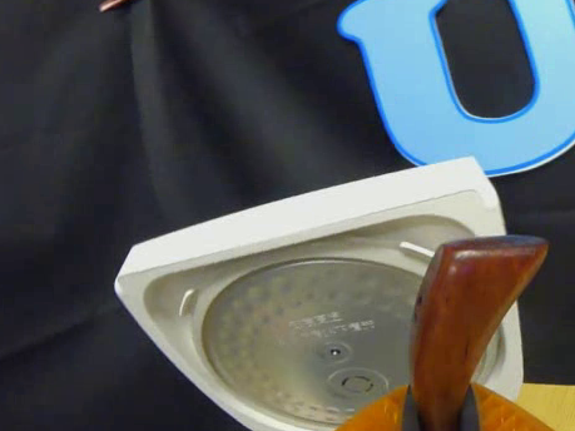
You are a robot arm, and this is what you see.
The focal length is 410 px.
**what is distance of the spot at pixel (518, 218) to the camera
(Unit: centimeters) Just the number.**
45.1

**Estimate the camera's range to the spot at pixel (425, 405). (Unit: centimeters) Just the number.**
11.0

**I want to know how far the spot at pixel (554, 306) is from the camera. (Unit: centimeters) Just the number.**
45.6

**How do the spot at pixel (261, 216) and the spot at pixel (378, 23) compare, which is closer to the camera?**
spot at pixel (261, 216)

**What's the depth to the spot at pixel (333, 183), in centimeters? Just the number.**
59.9

**How far does the spot at pixel (152, 293) lie from the point of view of this shot, in centimeters? Just the number.**
23.4

